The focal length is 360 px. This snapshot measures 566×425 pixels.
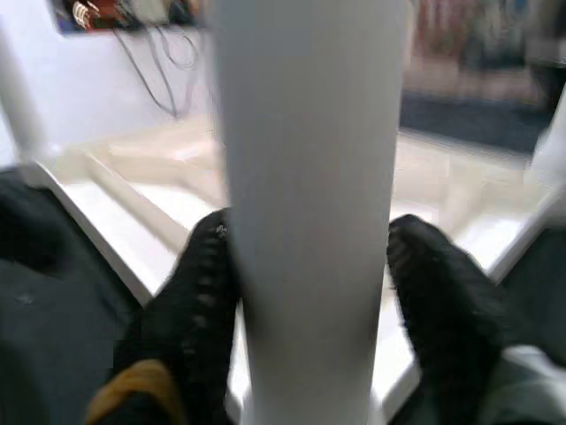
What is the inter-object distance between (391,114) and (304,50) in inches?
0.83

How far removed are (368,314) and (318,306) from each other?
15 mm

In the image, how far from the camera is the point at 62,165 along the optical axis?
365 millimetres

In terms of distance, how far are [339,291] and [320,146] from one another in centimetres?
3.1

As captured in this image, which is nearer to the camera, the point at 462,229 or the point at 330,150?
the point at 330,150

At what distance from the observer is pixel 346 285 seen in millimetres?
75

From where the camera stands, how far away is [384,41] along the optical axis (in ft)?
0.203

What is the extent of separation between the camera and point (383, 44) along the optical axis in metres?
0.062

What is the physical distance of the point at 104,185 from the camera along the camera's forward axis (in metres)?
0.366

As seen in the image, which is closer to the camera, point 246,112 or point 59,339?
point 246,112

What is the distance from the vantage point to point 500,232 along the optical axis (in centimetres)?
29.1

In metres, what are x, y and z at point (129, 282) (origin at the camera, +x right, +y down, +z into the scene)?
(-0.108, 0.052, 0.252)

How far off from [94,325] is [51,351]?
2.5 cm

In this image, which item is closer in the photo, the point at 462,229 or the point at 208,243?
the point at 208,243

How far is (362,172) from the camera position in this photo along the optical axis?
0.068 metres

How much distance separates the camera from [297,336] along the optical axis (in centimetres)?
7.9

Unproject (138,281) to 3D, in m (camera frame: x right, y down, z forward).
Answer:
(-0.099, 0.049, 0.246)

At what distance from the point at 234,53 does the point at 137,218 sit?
29.0 centimetres

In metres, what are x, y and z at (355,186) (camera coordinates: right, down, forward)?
(0.014, -0.004, 0.068)

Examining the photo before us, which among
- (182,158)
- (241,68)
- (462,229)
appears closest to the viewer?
(241,68)

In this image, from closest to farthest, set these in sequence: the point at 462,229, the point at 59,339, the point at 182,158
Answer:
the point at 59,339, the point at 462,229, the point at 182,158

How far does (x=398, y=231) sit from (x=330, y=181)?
2.9cm

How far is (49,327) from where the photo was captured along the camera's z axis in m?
0.224
